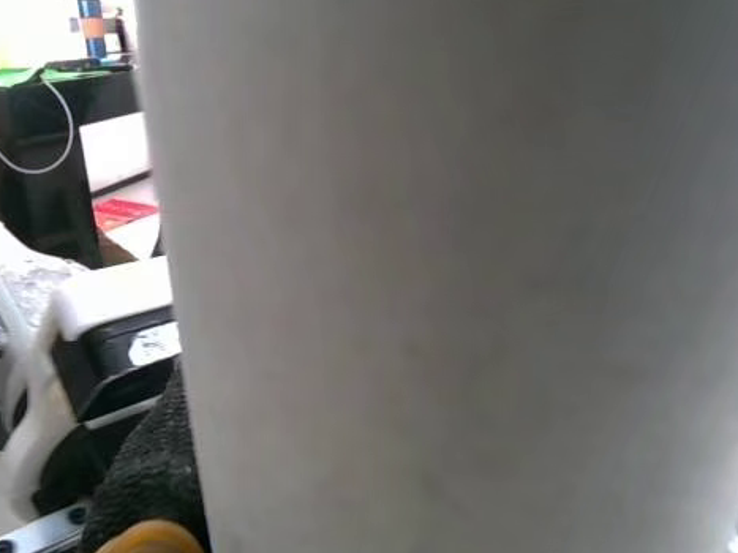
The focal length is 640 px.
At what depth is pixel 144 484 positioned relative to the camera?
0.221ft

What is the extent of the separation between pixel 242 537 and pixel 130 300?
7.9 centimetres

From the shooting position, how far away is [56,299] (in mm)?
124

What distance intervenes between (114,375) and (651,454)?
0.100m

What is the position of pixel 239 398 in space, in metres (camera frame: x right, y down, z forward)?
(-0.012, 0.011, 0.059)

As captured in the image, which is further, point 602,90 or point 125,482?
point 125,482

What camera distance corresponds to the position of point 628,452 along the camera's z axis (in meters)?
0.055

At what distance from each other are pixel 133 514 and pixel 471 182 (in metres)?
0.049

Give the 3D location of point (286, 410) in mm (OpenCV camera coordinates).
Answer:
(-7, 12, 57)

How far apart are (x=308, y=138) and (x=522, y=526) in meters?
0.039

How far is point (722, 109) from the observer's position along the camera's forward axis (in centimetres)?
4.4

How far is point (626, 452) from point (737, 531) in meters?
0.023

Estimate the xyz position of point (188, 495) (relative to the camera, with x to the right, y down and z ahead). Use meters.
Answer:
(-0.019, 0.024, 0.068)

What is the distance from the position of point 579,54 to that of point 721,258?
19 mm

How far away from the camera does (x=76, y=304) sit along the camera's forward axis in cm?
12.4

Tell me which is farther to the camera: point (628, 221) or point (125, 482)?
point (125, 482)

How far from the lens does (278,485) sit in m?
0.061

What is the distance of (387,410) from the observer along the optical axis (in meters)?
0.055

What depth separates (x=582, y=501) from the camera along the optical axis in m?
0.057

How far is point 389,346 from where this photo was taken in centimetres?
5.2
